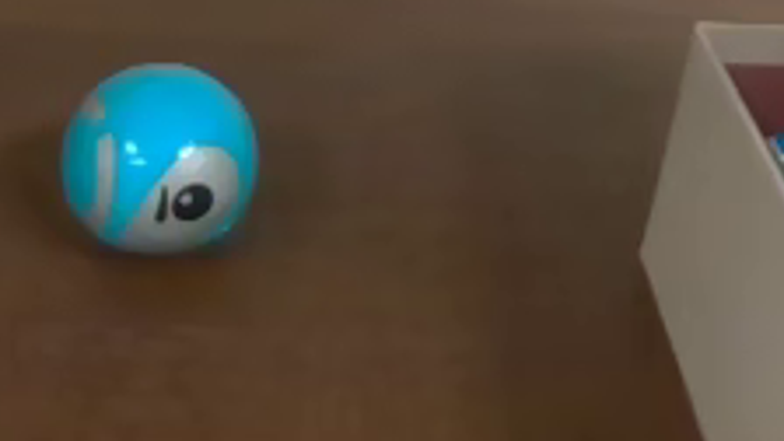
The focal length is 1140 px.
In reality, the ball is 5.8 cm wide.
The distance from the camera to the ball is 33.0 cm.
